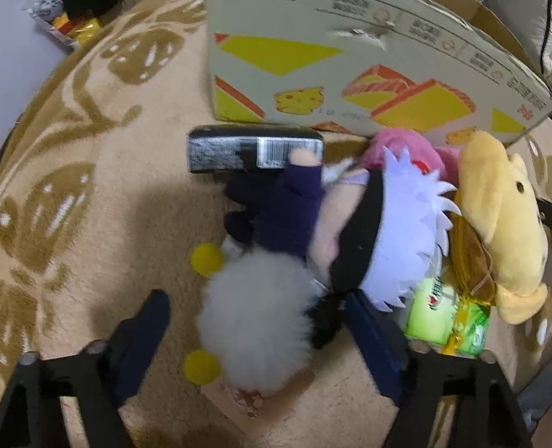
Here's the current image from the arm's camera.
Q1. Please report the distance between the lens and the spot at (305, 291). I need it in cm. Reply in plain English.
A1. The spot at (305, 291) is at a depth of 10.2 cm.

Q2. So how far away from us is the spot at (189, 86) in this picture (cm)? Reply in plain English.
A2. The distance between the lens and the spot at (189, 86) is 17.9 cm.

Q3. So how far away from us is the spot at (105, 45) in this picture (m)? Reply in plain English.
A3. Seen from the camera, the spot at (105, 45) lies at a depth of 0.219 m.

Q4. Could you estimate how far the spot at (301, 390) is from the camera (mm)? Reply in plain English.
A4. In this image, the depth of the spot at (301, 390) is roughly 123 mm.

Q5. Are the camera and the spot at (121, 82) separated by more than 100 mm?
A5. yes

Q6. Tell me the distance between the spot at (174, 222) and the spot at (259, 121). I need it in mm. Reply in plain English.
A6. The actual distance between the spot at (174, 222) and the spot at (259, 121) is close to 84 mm.

